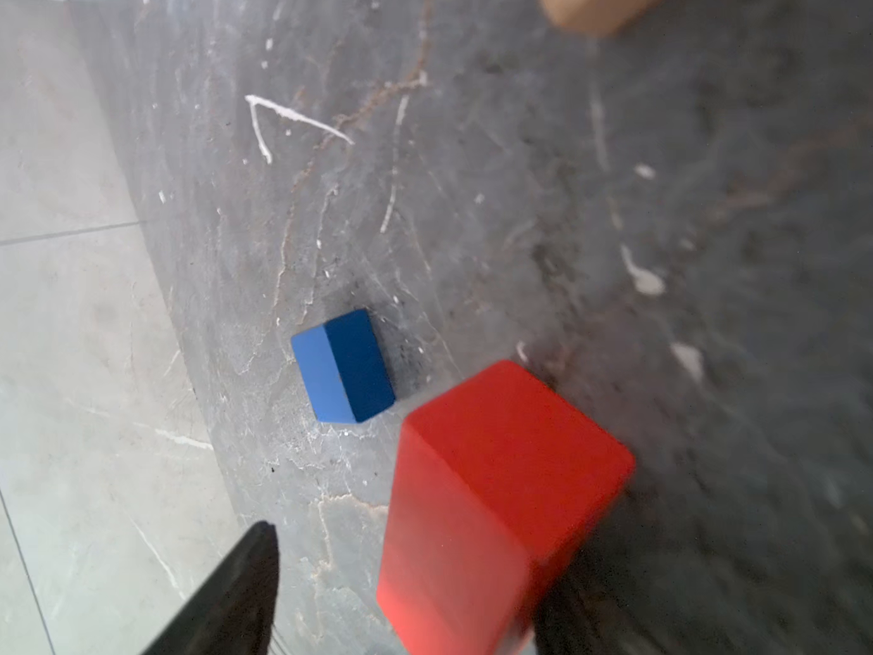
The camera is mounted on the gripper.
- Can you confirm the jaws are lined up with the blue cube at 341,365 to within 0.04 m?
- yes
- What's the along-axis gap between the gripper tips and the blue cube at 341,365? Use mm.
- Close to 41 mm.
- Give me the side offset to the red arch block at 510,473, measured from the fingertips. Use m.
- Probably 0.018 m right.
